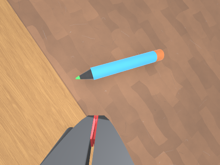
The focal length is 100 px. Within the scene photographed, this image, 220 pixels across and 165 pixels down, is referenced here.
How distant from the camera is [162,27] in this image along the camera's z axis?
18.1cm

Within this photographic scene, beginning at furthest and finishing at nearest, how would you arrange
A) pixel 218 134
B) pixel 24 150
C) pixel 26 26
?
pixel 24 150, pixel 218 134, pixel 26 26

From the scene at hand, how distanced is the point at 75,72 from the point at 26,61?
103.4 centimetres

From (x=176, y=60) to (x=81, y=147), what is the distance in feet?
0.65

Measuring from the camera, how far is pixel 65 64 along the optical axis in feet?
0.48

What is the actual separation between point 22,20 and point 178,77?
0.27 metres

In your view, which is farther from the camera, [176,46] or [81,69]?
[176,46]

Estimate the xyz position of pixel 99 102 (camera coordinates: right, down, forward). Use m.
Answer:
(-0.016, 0.030, 0.149)

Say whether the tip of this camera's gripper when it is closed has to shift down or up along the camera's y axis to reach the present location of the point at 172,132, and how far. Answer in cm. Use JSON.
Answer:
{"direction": "down", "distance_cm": 4.0}

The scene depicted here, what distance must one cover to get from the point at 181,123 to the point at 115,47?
169 millimetres

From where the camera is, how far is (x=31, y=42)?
911 millimetres

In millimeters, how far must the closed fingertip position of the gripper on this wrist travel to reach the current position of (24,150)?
1118

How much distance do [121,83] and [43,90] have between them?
95.5 cm

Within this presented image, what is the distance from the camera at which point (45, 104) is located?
0.88m

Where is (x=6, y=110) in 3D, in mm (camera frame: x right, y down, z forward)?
(-870, 237, 826)

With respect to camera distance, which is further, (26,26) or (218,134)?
(218,134)

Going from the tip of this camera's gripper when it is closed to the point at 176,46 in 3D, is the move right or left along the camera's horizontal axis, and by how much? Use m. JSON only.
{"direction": "right", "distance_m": 0.138}

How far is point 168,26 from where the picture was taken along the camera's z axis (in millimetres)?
183

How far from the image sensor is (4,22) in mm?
893

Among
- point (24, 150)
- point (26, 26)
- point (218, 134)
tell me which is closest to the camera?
point (26, 26)

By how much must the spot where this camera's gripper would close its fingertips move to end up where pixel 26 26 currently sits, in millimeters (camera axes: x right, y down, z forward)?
(-107, -126, 28)

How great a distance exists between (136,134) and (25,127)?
106.3 cm

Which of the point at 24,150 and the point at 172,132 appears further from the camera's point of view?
the point at 24,150

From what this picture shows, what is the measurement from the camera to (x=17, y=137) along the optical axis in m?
0.82

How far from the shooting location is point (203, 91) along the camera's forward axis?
0.593 feet

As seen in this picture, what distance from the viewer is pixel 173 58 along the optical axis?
0.18 metres

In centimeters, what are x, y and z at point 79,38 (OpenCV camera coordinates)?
(-4.8, -6.9, 15.5)
